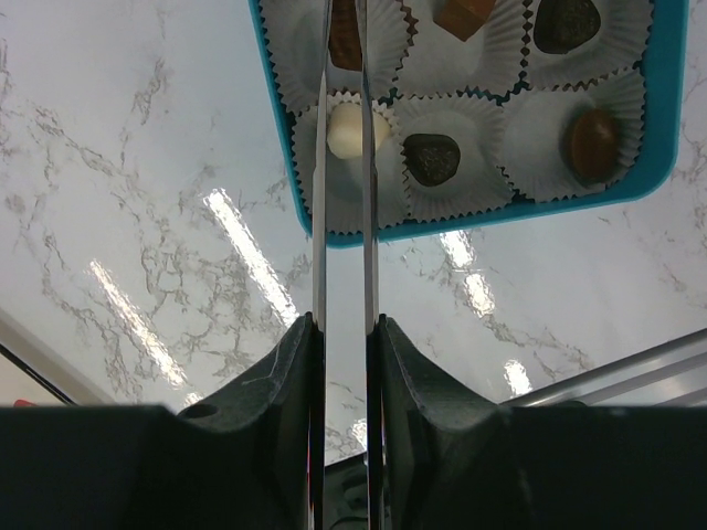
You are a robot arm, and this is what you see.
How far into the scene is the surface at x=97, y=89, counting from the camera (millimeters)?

255

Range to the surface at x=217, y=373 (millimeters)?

321

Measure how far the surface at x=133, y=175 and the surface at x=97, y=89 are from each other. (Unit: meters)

0.05

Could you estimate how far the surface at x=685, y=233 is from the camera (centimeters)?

27

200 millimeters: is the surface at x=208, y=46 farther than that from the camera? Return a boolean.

True

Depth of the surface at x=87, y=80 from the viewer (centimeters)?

25

